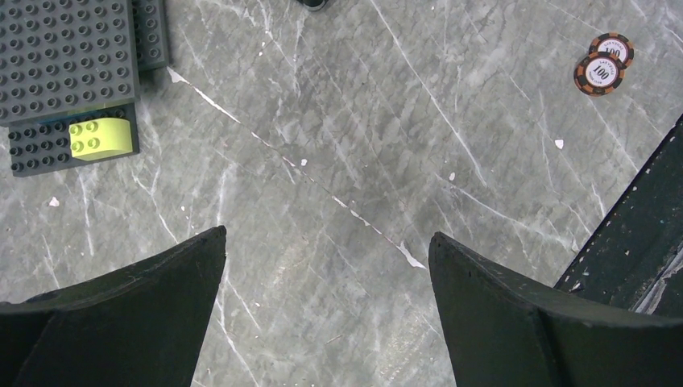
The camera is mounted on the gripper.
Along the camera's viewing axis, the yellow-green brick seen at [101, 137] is 32.3 centimetres out.
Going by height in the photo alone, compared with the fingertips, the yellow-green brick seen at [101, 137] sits higher.
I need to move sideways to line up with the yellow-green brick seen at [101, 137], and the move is 22.0 centimetres left.
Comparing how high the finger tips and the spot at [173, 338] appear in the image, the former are higher.
